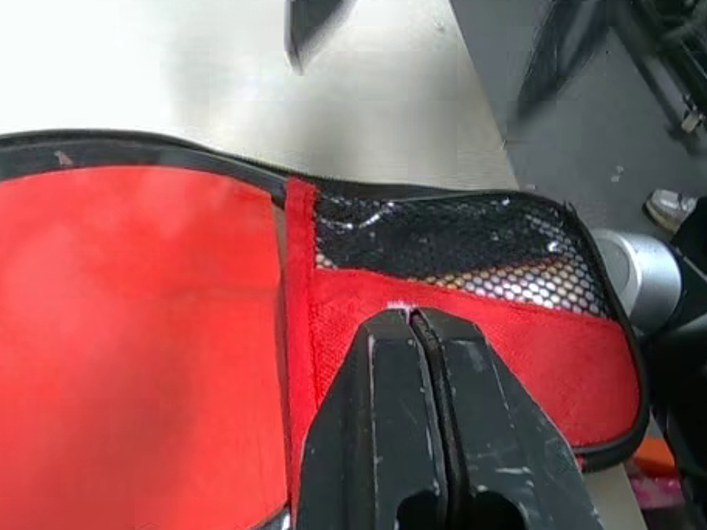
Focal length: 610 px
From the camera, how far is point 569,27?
0.15 m.
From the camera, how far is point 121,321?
0.19 m.
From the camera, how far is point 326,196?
0.23 m.
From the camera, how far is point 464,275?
0.20 m.
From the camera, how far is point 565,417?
0.19 m.
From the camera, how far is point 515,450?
0.06 m.
